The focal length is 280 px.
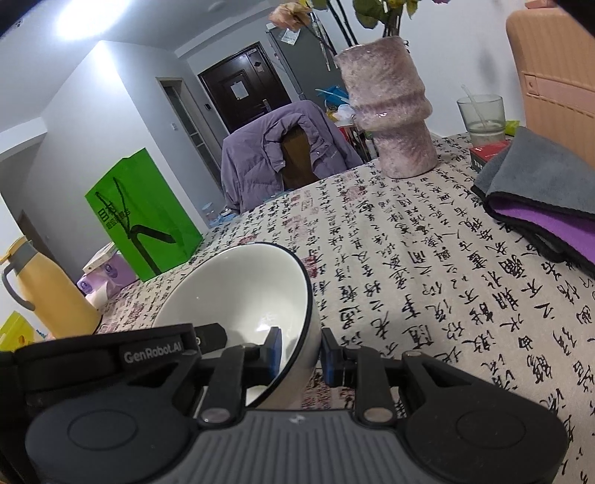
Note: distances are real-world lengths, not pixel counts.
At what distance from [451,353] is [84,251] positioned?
427.6 cm

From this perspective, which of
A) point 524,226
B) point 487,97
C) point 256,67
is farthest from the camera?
point 256,67

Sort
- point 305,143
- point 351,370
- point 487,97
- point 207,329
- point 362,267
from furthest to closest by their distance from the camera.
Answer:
1. point 305,143
2. point 487,97
3. point 362,267
4. point 207,329
5. point 351,370

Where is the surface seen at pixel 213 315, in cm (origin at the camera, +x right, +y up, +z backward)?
(-5.7, -3.2, -18.0)

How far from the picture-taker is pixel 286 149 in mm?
1091

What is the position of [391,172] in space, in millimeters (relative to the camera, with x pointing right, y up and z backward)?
(167, 172, -457)

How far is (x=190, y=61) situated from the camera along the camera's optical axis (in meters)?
3.517

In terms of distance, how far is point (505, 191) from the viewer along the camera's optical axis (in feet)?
0.710

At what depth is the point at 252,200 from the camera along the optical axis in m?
1.169

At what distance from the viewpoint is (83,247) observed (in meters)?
3.037

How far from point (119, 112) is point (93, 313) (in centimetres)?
269.9

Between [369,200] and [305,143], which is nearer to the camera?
[369,200]

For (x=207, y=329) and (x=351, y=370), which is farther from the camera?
(x=207, y=329)

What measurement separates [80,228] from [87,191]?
0.601 meters

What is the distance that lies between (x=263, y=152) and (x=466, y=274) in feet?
3.456

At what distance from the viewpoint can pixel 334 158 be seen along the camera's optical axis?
106.7 cm

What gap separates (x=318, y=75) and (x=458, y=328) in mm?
3001

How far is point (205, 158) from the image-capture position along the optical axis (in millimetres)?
3416

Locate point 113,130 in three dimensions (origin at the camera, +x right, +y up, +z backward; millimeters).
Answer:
(-1990, 1487, -2222)

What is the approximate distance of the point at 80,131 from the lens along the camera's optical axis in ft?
7.090

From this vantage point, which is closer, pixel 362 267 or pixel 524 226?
pixel 524 226

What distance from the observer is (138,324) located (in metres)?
0.465

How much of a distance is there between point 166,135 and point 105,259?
8.678ft
